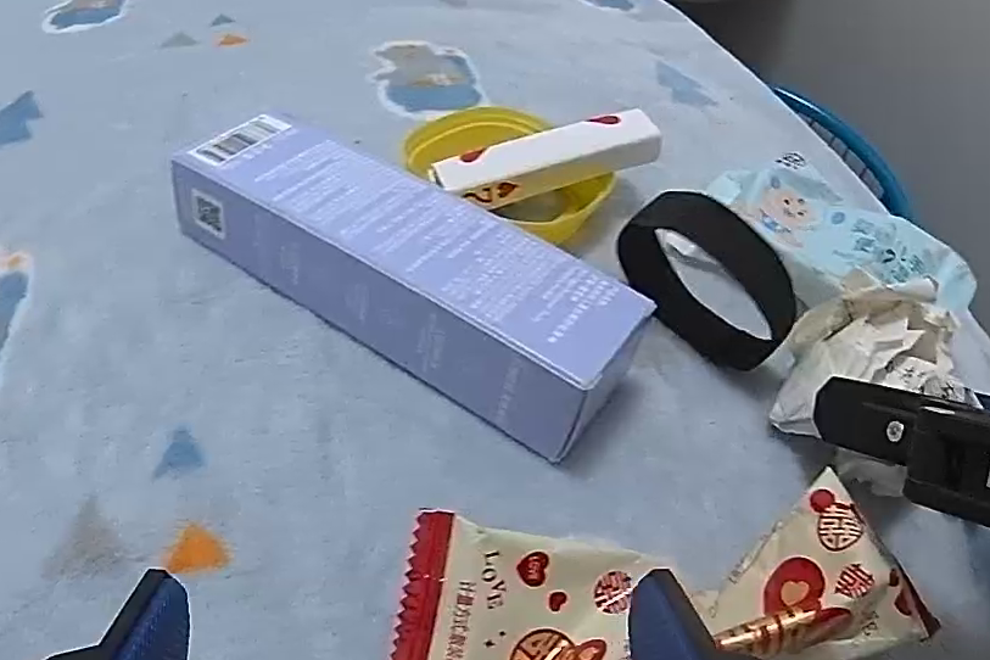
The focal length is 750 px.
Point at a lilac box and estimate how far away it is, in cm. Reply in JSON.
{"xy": [509, 324], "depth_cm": 18.5}
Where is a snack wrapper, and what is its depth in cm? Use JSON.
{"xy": [509, 648], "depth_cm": 15.1}
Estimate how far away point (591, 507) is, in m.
0.19
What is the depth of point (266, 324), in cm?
22.1
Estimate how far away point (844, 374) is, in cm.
19.3
